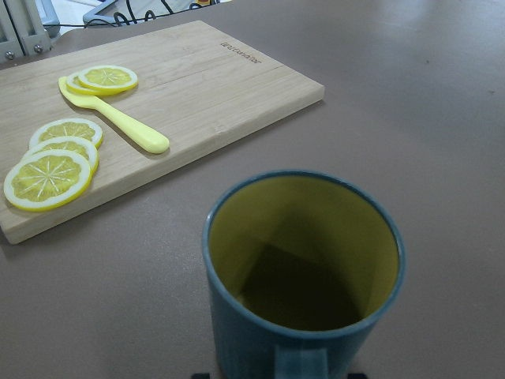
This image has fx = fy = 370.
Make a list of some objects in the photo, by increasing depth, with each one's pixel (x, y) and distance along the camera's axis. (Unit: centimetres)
- blue mug: [301, 266]; 21.6 cm
- lemon slice: [48, 179]; 26.7 cm
- lemon slice: [84, 147]; 29.4 cm
- yellow plastic spoon: [151, 140]; 30.6 cm
- lemon slice: [89, 130]; 31.9 cm
- lemon slice: [72, 83]; 36.2 cm
- lemon slice: [109, 78]; 37.5 cm
- wooden cutting board: [200, 86]; 39.2 cm

